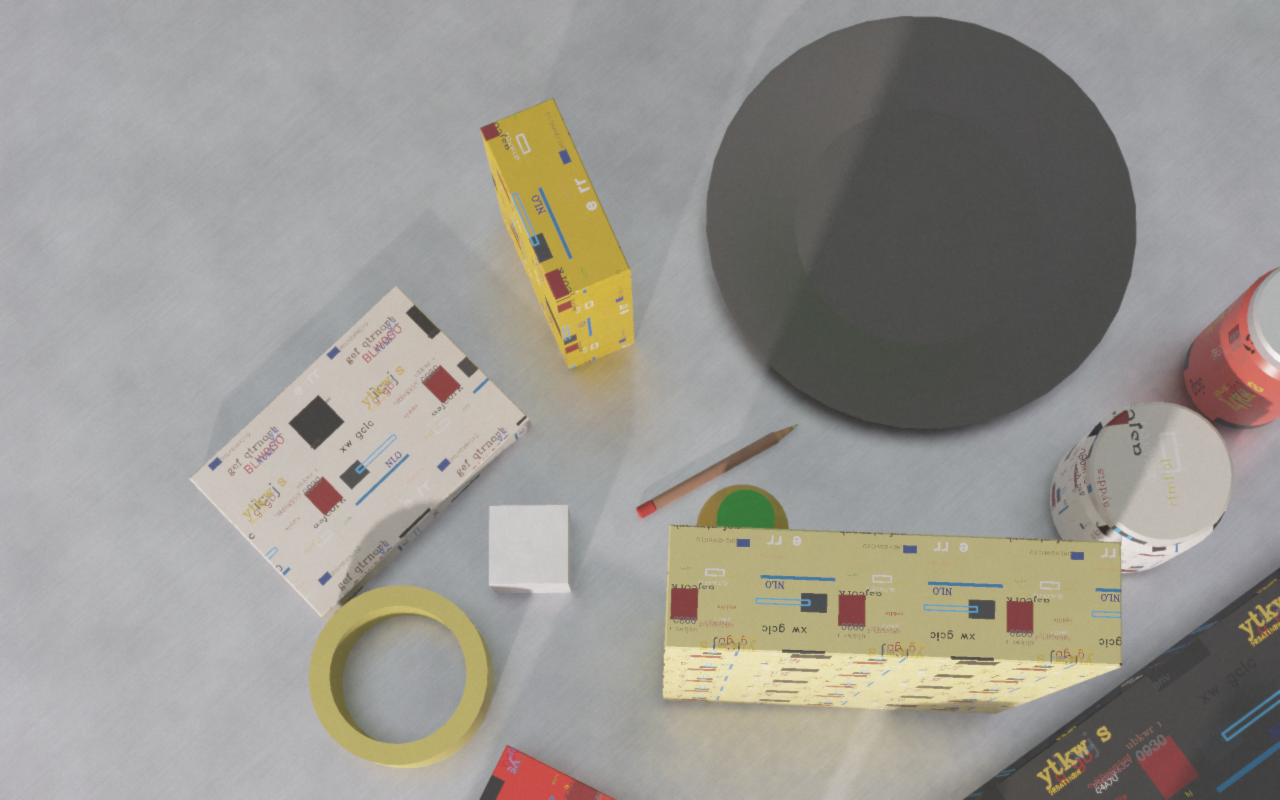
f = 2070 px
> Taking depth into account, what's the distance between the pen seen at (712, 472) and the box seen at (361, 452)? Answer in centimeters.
Around 20 centimetres.
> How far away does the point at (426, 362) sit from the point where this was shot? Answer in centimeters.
Approximately 121 centimetres.
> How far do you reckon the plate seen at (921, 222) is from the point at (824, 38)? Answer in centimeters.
13 centimetres or so.
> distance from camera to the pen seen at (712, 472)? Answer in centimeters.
Maybe 121 centimetres.
